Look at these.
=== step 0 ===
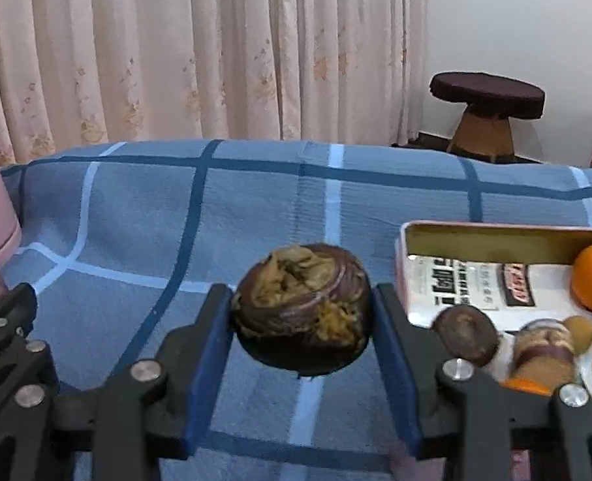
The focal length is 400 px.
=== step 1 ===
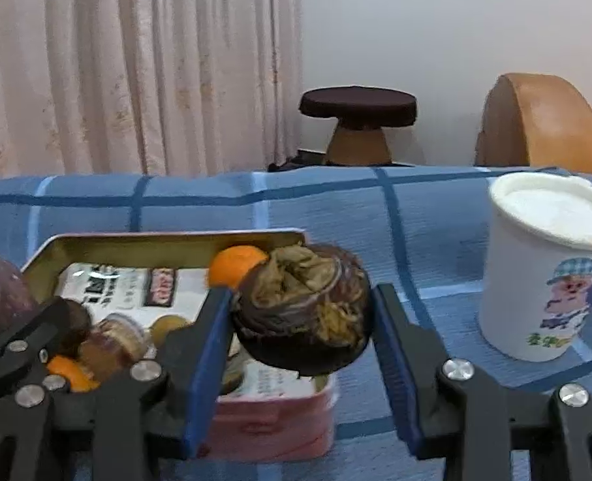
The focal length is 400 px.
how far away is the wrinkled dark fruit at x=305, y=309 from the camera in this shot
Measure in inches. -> About 4.1 inches.
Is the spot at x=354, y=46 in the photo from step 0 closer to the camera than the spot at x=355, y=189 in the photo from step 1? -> Nope.
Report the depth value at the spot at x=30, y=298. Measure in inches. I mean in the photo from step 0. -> About 6.0 inches.
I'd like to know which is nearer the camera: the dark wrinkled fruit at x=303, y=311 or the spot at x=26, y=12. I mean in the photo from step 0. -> The dark wrinkled fruit at x=303, y=311.
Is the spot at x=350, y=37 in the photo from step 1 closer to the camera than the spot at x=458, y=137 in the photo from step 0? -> Nope.
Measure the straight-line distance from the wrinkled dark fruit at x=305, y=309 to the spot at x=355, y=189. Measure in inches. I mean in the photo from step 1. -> About 9.0 inches.
